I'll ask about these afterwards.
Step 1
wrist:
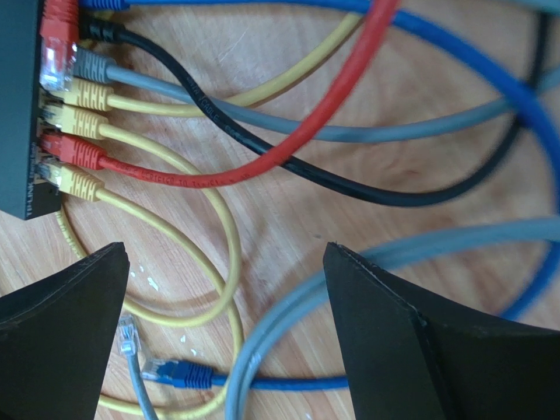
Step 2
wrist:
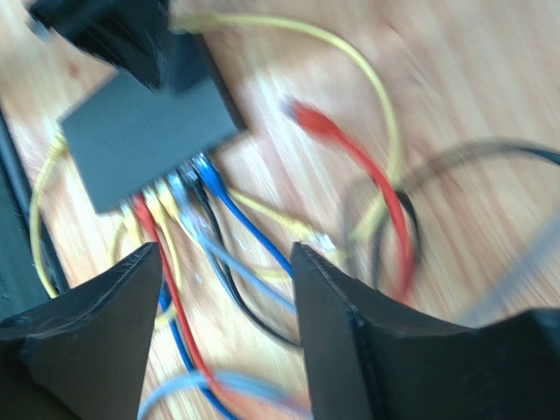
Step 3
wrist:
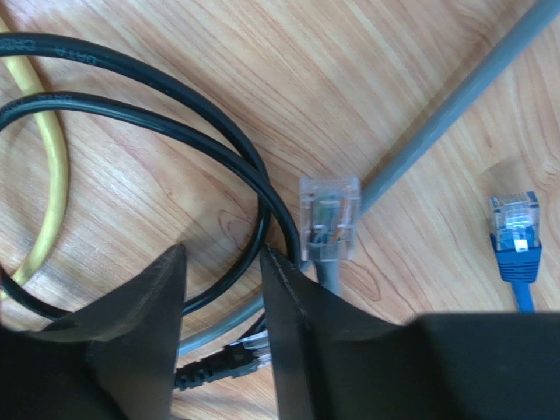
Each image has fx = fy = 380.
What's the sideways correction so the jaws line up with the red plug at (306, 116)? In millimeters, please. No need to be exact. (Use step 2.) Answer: 59 to the right
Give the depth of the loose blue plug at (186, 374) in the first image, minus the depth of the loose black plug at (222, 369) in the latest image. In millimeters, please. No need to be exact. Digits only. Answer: 44
